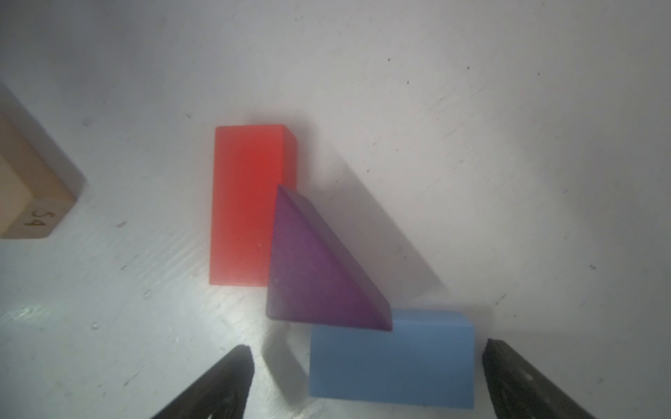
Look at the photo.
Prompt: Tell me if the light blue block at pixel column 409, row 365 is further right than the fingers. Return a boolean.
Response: true

